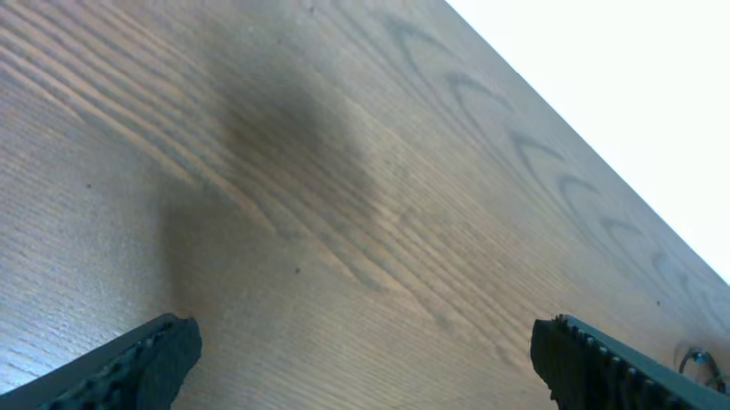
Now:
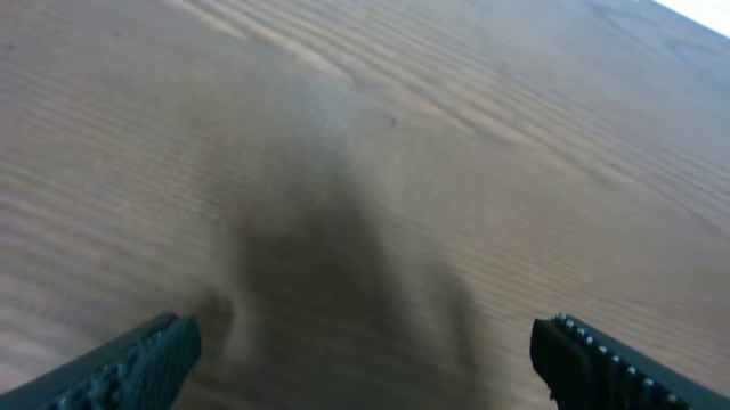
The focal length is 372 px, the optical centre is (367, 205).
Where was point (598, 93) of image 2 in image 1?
[475, 236]
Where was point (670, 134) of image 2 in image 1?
[515, 276]
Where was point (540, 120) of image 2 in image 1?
[415, 266]
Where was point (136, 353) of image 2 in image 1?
on the gripper
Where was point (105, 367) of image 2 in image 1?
on the gripper
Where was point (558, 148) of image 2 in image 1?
[419, 292]
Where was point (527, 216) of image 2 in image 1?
[371, 354]
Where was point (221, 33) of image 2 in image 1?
[177, 181]
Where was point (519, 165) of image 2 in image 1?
[382, 310]
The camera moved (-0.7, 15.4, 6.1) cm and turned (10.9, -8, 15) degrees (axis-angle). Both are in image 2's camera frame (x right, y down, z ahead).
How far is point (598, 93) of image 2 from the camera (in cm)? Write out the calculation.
Same point in image 1: (475, 236)
Lens distortion: small
Without the rotation = (475, 236) rotated by (-10.9, 8, -15) degrees = (552, 273)
Shift in y = 273 - 93 = 180 px
Pixels from centre = 273 - 205 = 68 px
Depth = (focal length * move down - pixels from centre * move ahead) / shift = (372 * 15.4 - 68 * 6.1) / 180 = (5728.8 - 414.8) / 180 = 5314 / 180 = 29.5 cm
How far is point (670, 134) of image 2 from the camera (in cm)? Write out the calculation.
Same point in image 1: (515, 276)
Lens distortion: small
Without the rotation = (515, 276) rotated by (-10.9, 8, -15) degrees = (613, 306)
Shift in y = 306 - 134 = 172 px
Pixels from centre = 306 - 205 = 101 px
Depth = (focal length * move down - pixels from centre * move ahead) / shift = (372 * 15.4 - 101 * 6.1) / 172 = (5728.8 - 616.1) / 172 = 5112.7 / 172 = 29.7 cm
